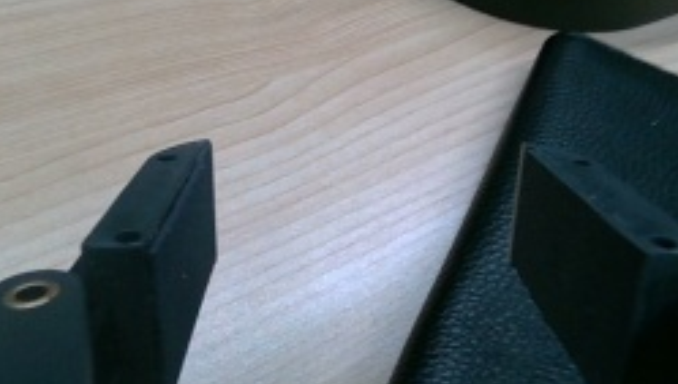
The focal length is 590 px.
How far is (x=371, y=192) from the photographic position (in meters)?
0.18

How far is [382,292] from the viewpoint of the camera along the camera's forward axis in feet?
0.54

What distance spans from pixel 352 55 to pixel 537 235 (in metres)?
0.15

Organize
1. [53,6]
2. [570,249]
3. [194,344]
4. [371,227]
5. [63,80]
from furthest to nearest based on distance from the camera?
1. [53,6]
2. [63,80]
3. [371,227]
4. [194,344]
5. [570,249]

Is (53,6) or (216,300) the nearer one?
(216,300)

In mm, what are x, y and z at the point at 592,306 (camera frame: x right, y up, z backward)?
(33, -15, -80)

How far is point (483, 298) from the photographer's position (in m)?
0.15

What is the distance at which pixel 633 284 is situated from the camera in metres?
0.07

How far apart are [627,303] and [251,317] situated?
0.10m

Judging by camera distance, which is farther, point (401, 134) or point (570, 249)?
point (401, 134)

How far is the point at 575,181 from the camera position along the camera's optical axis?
86 millimetres

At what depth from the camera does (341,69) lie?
0.721ft

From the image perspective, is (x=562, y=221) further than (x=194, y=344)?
No

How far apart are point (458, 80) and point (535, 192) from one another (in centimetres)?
13.6

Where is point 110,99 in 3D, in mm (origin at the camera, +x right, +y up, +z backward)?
(-79, 32, -198)

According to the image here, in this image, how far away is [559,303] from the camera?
0.09 m

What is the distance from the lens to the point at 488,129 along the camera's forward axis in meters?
0.21

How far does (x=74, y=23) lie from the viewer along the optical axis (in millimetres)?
220

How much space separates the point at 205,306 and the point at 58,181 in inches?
2.46

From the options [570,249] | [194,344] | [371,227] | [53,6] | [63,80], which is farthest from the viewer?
[53,6]

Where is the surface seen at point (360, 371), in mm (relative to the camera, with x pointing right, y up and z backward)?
(5, -44, -150)

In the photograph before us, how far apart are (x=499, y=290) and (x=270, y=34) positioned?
135 mm

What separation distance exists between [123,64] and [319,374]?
0.433 feet
